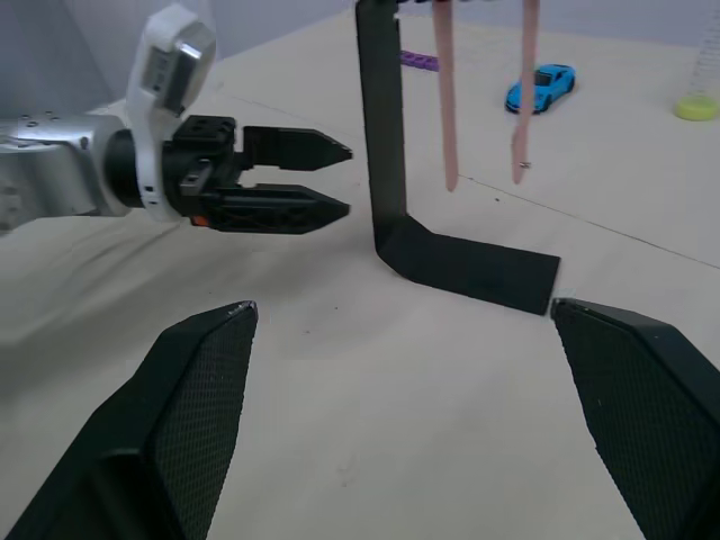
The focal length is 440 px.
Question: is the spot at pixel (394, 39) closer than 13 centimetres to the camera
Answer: no

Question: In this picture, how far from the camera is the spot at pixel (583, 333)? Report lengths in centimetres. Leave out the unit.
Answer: 9

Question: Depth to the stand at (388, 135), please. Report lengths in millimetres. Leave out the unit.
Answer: 264

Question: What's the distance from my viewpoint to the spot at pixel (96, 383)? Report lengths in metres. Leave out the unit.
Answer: 0.28

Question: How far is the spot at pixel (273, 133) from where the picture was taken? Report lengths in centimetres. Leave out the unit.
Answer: 31

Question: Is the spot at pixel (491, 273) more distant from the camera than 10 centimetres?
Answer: yes

